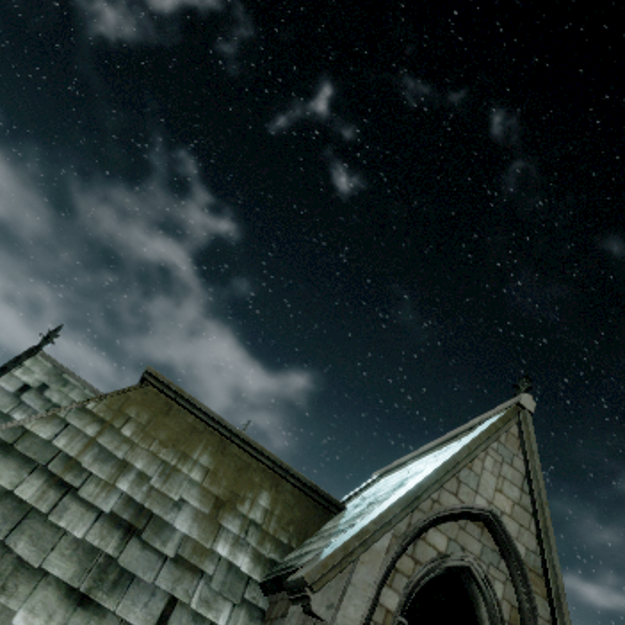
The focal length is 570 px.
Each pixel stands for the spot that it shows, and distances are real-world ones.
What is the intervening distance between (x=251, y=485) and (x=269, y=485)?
48cm

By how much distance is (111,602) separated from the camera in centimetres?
791

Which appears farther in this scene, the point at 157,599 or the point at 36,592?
the point at 157,599

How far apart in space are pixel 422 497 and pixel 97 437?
19.2ft

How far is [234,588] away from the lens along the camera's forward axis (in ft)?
30.6

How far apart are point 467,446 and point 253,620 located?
478 centimetres

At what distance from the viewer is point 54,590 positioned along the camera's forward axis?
7.59m

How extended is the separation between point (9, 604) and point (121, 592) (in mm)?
1562

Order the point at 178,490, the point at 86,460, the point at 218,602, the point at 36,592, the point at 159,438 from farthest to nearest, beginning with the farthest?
the point at 159,438, the point at 178,490, the point at 86,460, the point at 218,602, the point at 36,592

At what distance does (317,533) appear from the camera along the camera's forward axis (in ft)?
37.1

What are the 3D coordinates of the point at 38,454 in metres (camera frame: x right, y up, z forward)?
(-4.49, -2.46, 9.09)

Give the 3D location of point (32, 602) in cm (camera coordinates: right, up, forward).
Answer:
(-376, -400, 730)

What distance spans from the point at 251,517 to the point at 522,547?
501 cm

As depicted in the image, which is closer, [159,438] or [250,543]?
[250,543]

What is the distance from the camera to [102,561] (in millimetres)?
8326

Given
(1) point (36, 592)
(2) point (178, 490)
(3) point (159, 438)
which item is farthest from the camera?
(3) point (159, 438)

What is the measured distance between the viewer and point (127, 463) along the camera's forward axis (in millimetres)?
10031

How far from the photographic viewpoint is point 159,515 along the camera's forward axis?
9.59 metres

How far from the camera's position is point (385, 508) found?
8795mm

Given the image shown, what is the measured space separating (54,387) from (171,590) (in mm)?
6880

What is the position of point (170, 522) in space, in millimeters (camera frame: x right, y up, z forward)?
(-2486, -3795, 9614)

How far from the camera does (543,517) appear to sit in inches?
398
